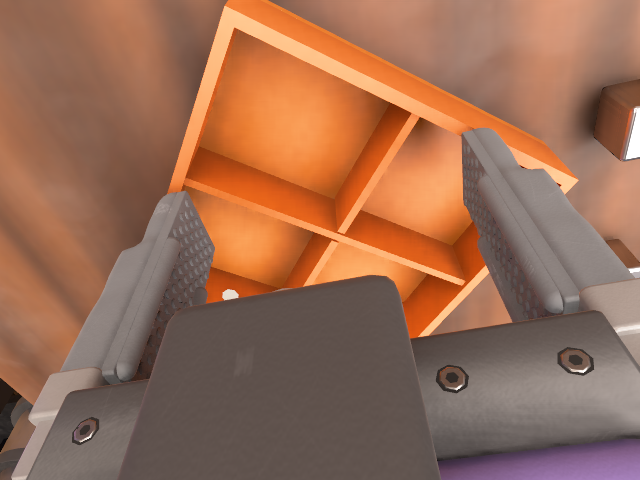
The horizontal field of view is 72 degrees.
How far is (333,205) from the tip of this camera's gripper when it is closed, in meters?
0.028

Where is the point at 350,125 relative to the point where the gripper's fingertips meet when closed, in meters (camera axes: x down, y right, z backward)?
(-0.028, 0.009, -0.011)

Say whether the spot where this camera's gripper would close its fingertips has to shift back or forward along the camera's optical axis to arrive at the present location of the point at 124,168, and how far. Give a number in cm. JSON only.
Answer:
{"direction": "forward", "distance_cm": 2.7}

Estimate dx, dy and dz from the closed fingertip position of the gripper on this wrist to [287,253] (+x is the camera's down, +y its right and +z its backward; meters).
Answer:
(0.023, -0.018, -0.051)

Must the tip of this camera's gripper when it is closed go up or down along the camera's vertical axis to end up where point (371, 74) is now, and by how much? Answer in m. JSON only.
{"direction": "up", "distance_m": 0.035}

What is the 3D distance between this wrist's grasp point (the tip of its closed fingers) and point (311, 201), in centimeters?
2.3

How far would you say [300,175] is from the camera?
0.597 ft

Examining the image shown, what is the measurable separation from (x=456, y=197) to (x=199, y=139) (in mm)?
109

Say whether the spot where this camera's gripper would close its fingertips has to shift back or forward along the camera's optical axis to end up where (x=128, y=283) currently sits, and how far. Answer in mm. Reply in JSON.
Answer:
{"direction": "back", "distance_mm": 39}

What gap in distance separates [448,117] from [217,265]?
127 mm

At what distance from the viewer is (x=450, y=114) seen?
0.142 metres

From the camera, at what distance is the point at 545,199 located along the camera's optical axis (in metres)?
0.107

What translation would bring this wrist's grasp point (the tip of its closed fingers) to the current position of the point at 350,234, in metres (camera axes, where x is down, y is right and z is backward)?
(0.014, 0.010, -0.017)

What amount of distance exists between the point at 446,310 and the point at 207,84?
13.6cm

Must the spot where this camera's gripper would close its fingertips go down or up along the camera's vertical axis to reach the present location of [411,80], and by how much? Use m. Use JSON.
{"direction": "up", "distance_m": 0.040}

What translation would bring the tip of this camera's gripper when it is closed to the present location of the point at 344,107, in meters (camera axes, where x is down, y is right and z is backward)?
(-0.033, 0.007, -0.007)

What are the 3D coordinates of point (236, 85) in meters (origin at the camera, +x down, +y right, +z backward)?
(-0.056, -0.030, -0.158)

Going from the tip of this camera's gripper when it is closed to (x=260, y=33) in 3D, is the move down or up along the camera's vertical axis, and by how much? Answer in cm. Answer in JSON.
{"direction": "up", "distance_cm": 4.2}

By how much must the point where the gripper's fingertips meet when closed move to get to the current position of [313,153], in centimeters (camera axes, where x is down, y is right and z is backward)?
(-1.9, -0.5, -1.8)

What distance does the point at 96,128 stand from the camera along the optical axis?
0.567 ft
